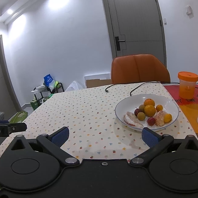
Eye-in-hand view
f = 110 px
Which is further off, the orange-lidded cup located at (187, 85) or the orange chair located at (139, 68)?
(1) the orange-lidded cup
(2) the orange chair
2
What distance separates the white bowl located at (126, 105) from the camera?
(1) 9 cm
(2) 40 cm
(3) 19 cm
2
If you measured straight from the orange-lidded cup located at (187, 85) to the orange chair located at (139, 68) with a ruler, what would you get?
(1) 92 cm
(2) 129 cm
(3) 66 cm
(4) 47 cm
4
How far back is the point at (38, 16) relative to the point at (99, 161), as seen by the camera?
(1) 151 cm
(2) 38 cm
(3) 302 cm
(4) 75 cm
1
